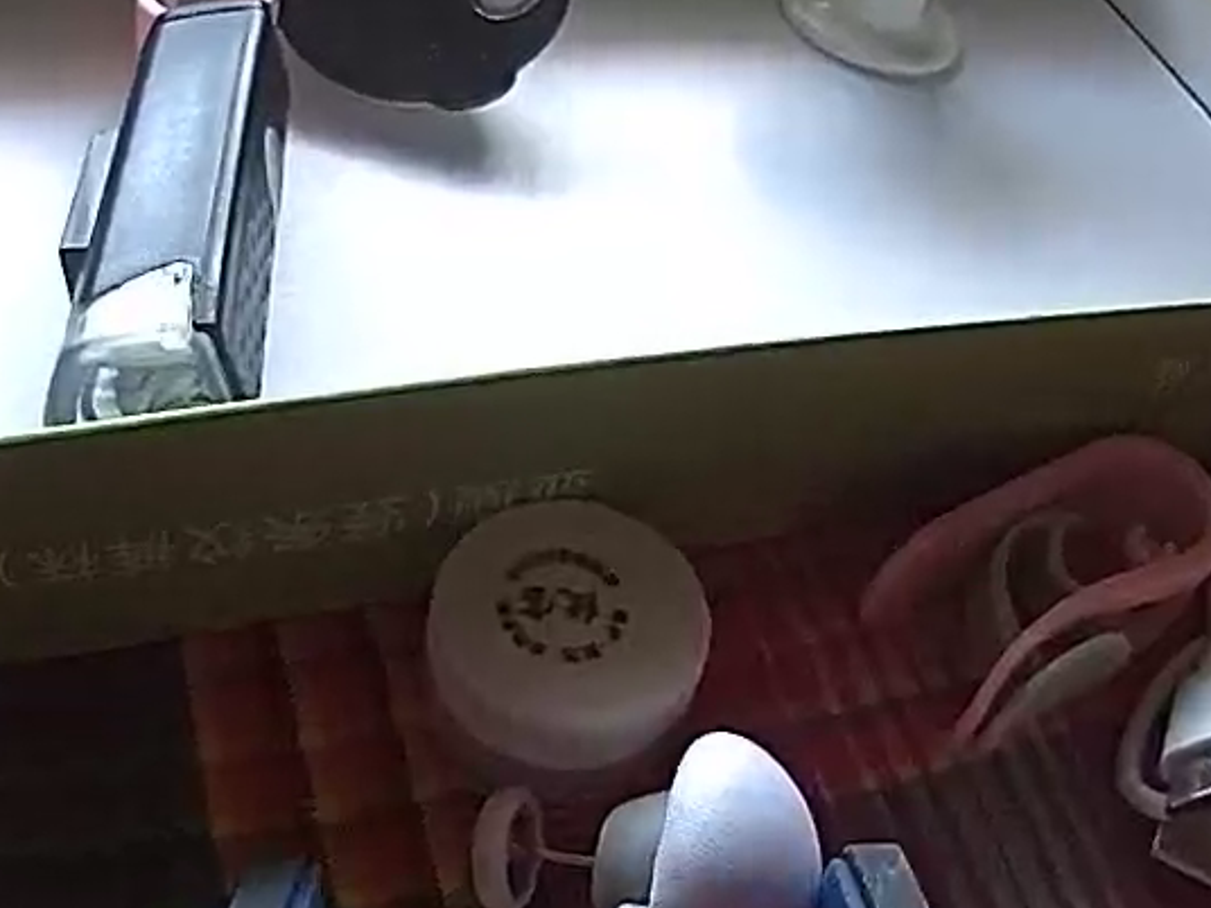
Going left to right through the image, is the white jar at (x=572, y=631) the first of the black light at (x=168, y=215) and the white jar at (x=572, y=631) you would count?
no
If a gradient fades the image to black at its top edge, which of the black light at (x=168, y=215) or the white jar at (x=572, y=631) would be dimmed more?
the black light
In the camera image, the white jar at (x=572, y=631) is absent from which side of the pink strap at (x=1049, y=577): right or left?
right
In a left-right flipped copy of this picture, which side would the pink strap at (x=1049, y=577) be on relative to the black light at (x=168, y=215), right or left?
left
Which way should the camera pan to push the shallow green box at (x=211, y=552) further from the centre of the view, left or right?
right
